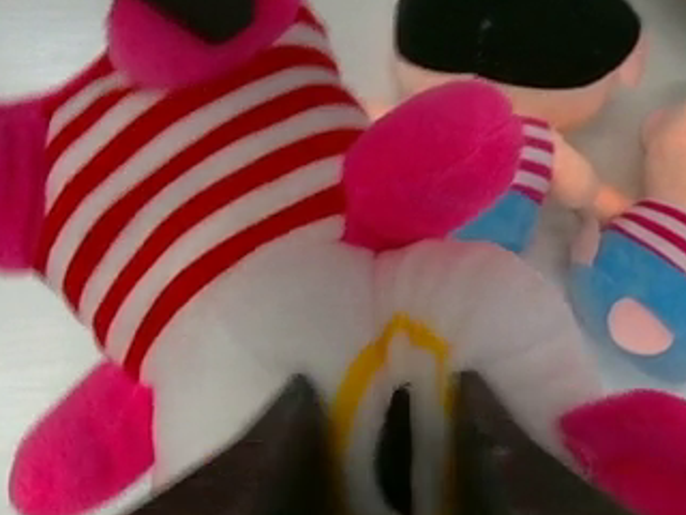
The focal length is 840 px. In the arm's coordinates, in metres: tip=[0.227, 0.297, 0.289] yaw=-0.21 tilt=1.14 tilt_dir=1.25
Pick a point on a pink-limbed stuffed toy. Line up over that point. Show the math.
Pink-limbed stuffed toy: pixel (191, 159)
Going straight down, the gripper lands at: (388, 389)
Error right in the image ≈ -0.037 m
Error up in the image ≈ 0.047 m
Image right, in the arm's axes = (cos(yaw), sin(yaw)) = (cos(-0.21), sin(-0.21)) = (0.978, -0.208)
Image up, in the arm's axes = (-sin(yaw), cos(yaw)) = (0.208, 0.978)
Move = error right * image right + error up * image up = -0.037 * (0.978, -0.208) + 0.047 * (0.208, 0.978) = (-0.026, 0.054) m
Target = tip + move = (0.227, 0.297) + (-0.026, 0.054) = (0.201, 0.351) m
Length of the move = sqrt((-0.026)^2 + 0.054^2) = 0.060 m
Lined up before the move (within 0.02 m)? 0.060 >= 0.02, so no
